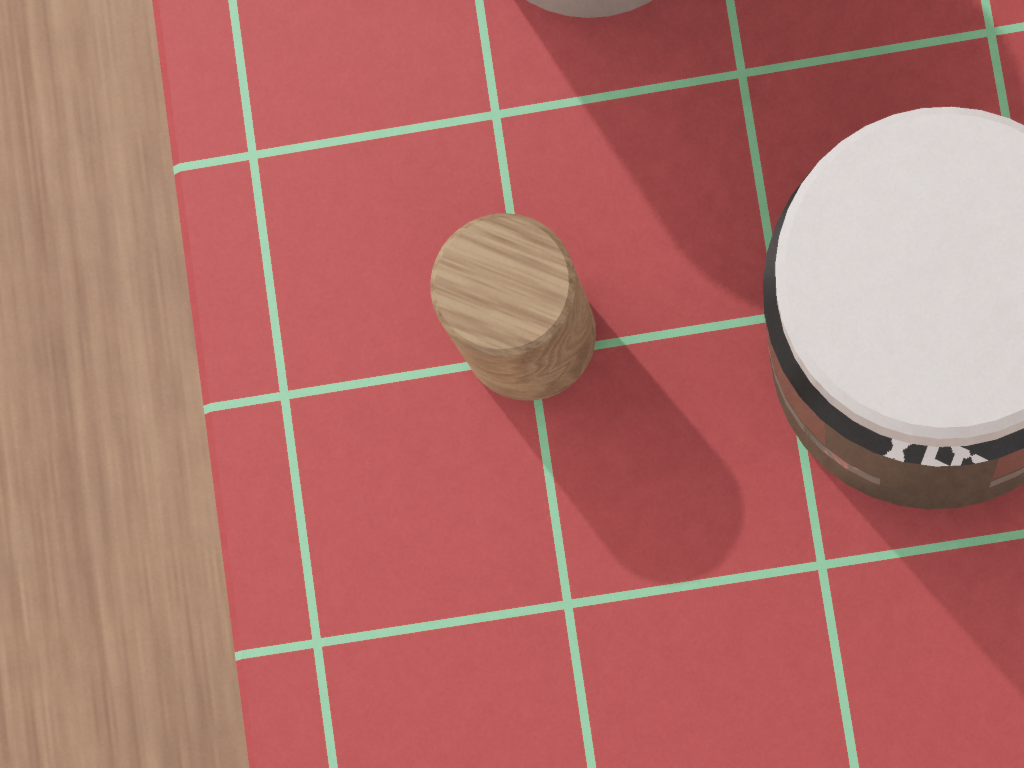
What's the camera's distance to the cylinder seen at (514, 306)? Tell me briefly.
That's 0.687 meters.
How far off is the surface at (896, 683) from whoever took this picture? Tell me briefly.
Depth: 0.725 meters.
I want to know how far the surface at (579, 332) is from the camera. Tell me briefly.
0.711 meters, roughly.
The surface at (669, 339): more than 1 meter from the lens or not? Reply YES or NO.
NO
